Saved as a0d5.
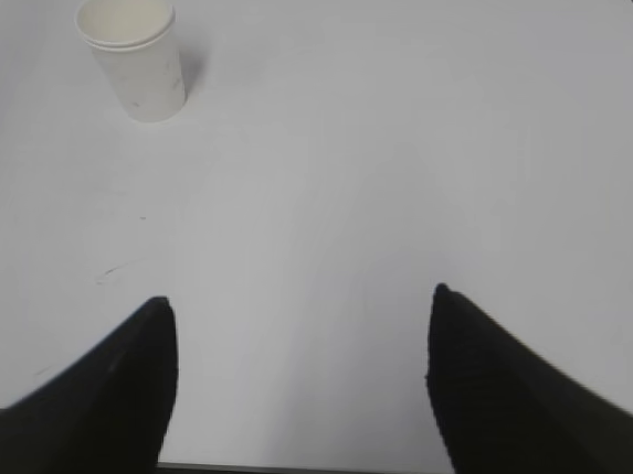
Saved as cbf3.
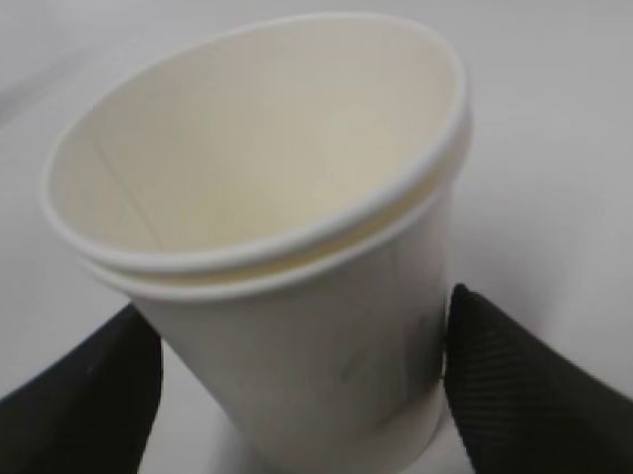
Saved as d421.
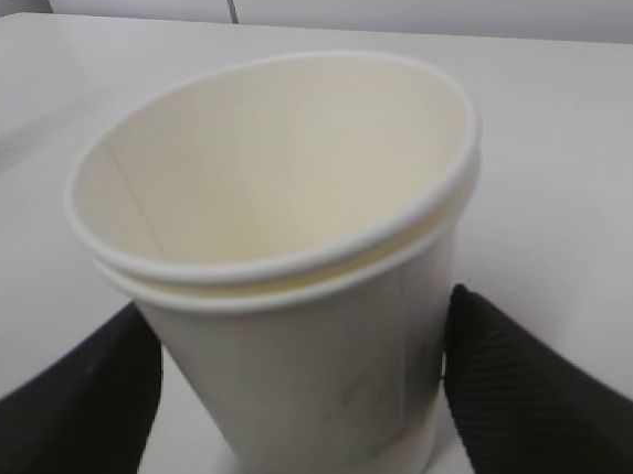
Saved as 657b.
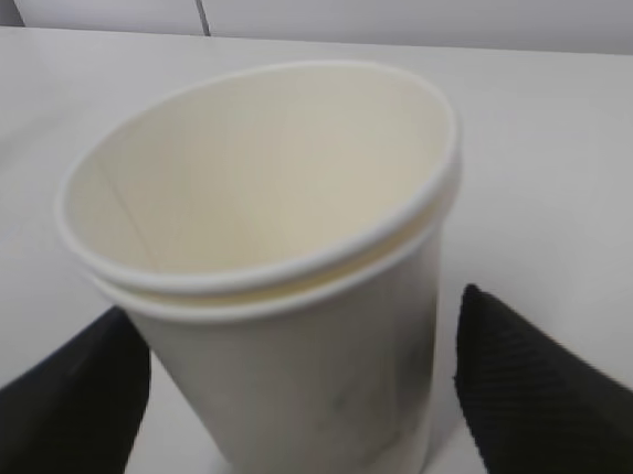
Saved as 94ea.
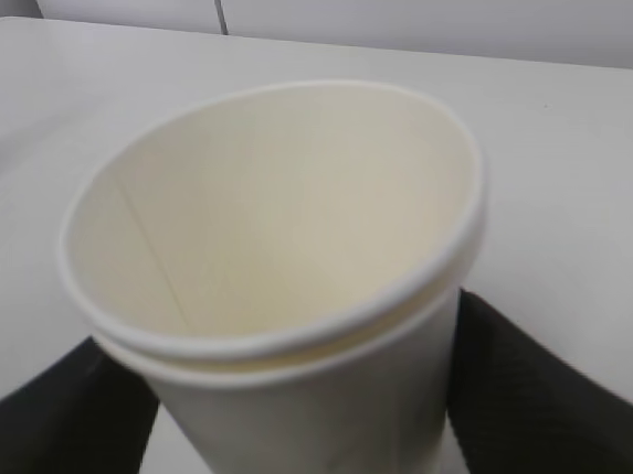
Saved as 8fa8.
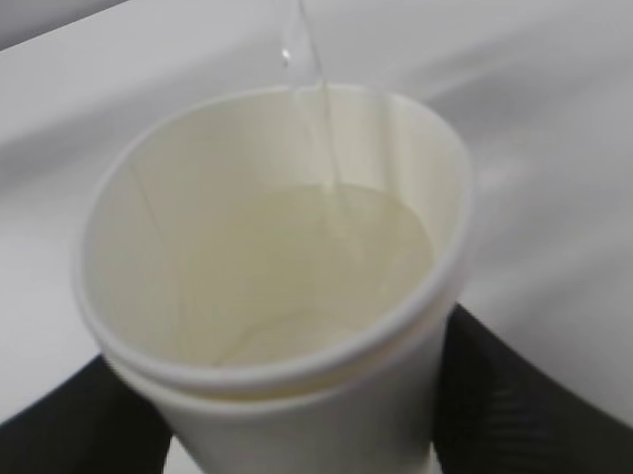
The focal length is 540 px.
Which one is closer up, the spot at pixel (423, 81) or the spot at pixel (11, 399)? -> That would be the spot at pixel (11, 399).
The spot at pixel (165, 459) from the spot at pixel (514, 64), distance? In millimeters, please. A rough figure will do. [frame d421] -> The distance is about 261 millimeters.
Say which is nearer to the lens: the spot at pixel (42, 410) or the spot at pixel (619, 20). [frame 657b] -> The spot at pixel (42, 410) is closer.
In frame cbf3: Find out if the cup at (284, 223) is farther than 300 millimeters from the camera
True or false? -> False.
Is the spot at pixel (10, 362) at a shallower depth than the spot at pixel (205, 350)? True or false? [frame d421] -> False.
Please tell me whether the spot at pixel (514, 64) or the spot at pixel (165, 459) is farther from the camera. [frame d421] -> The spot at pixel (514, 64).
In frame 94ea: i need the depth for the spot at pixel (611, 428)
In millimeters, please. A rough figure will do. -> Maybe 72 millimeters.
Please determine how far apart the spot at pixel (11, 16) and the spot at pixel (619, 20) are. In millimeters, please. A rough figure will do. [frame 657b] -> Looks like 742 millimeters.
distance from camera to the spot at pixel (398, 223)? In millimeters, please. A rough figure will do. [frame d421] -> Around 72 millimeters.
